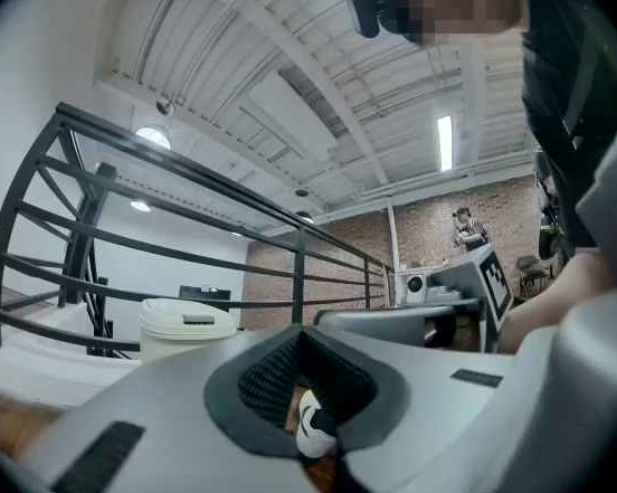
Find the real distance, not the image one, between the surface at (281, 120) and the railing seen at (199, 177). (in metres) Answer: 2.37 m
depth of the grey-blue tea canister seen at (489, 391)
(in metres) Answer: This image doesn't seem to have a grey-blue tea canister in it.
